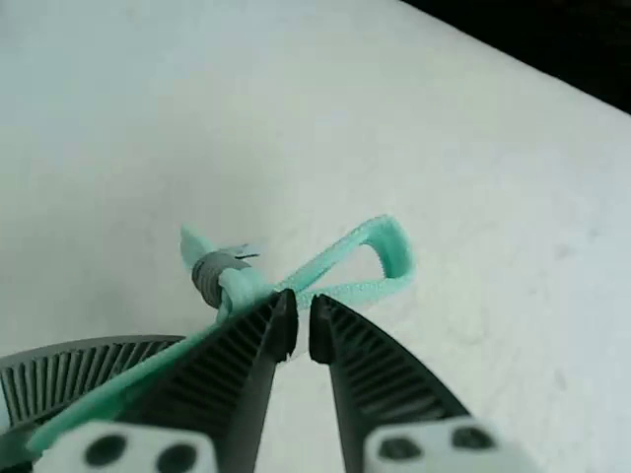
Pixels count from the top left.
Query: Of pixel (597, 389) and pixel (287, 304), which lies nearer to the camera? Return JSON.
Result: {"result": "pixel (287, 304)"}
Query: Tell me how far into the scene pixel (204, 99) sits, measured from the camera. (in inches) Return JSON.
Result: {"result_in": 14.9}
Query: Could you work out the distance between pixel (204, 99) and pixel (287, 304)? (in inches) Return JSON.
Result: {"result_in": 11.6}
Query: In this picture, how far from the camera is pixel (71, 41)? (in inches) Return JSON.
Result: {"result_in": 15.2}
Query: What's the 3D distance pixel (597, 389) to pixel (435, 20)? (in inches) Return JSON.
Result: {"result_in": 13.3}
